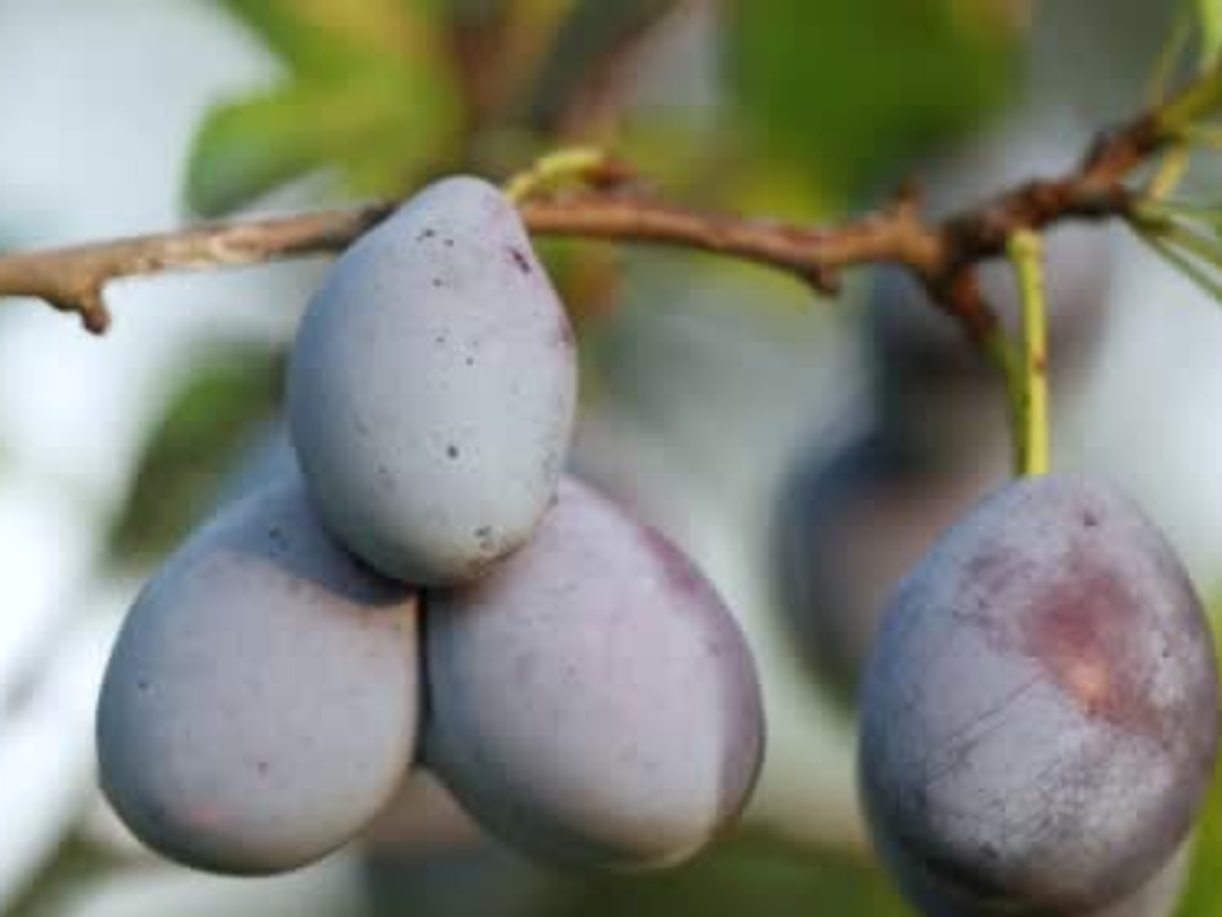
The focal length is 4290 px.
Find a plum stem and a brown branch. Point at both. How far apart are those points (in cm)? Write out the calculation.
Plum stem: at (1029, 359), depth ≈ 42.7 cm
Brown branch: at (264, 244), depth ≈ 40.3 cm
Difference in the image plane ≈ 7.6 cm
Depth difference = 42.7 − 40.3 = 2.4 cm
Distance = √(difference in the image plane² + depth difference²) = √(7.6² + 2.4²) = 8.0 cm
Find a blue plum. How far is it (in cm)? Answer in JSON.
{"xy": [435, 389], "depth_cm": 38.3}
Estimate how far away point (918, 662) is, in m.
0.40
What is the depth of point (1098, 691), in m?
0.39
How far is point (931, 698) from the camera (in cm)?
39.5
